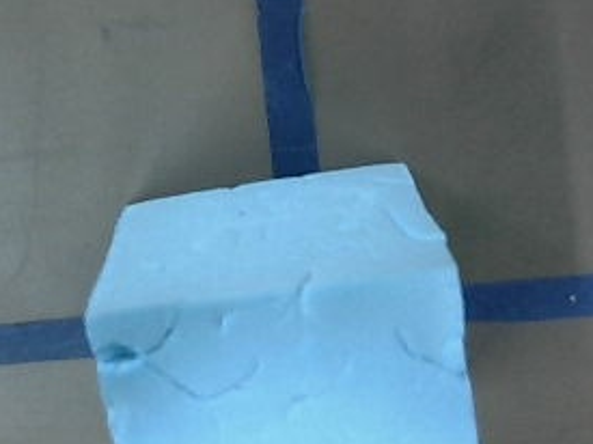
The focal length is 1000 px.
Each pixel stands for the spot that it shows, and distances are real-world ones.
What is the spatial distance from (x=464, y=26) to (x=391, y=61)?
0.054 feet

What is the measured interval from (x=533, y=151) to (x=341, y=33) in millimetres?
48

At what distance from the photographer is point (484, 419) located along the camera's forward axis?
236 millimetres

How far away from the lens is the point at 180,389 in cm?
16.4

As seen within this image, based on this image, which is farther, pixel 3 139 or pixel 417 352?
pixel 3 139

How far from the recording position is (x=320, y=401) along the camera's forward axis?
0.544ft

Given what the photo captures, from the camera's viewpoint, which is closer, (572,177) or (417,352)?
(417,352)

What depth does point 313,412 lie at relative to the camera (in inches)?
6.55

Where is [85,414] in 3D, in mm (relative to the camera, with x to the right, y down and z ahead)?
(-49, 44, 233)

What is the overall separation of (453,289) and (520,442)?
92 mm

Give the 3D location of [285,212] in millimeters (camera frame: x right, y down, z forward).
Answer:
(-2, -2, 195)

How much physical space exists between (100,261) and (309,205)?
0.174ft

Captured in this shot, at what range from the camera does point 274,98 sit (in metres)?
0.208

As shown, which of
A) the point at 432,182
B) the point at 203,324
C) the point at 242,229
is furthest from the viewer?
the point at 432,182

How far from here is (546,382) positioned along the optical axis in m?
0.233

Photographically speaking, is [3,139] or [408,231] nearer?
[408,231]

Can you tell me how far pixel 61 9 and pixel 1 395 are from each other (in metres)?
0.091

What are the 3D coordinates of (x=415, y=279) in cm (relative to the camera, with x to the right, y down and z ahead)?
(1.9, 0.9, 16.0)

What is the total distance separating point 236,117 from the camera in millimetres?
210

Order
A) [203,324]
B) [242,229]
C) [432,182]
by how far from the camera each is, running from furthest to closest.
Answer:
[432,182] > [242,229] > [203,324]

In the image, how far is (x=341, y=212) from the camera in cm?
19.1

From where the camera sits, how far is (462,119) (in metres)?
0.211
